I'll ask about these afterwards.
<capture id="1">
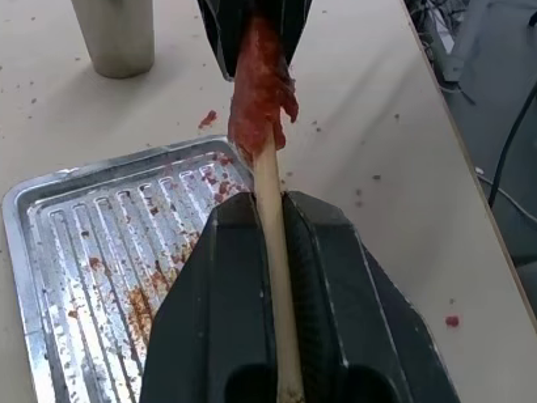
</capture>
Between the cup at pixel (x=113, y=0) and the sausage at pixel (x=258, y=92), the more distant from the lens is the cup.
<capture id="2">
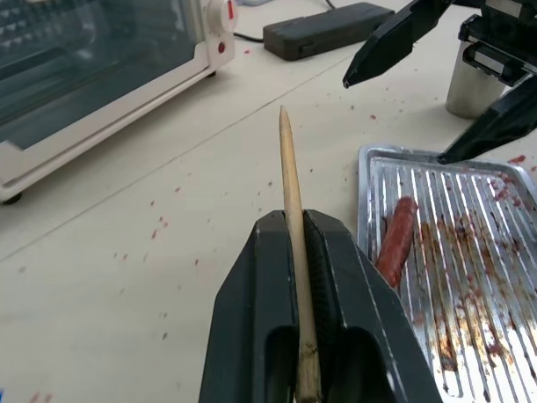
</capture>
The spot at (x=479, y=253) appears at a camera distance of 232 millimeters.
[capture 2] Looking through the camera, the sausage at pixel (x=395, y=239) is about 228 millimeters away.
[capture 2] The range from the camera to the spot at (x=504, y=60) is 213 millimeters.
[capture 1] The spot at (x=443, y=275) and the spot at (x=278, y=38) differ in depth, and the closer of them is the spot at (x=278, y=38).
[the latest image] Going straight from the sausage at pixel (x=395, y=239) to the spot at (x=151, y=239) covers 174 millimeters.
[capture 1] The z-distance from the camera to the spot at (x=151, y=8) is 333 millimeters.
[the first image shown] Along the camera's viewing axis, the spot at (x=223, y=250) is 73 millimeters out.
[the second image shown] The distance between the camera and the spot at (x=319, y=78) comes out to 444 millimeters.
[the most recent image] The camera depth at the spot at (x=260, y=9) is 659 millimeters.
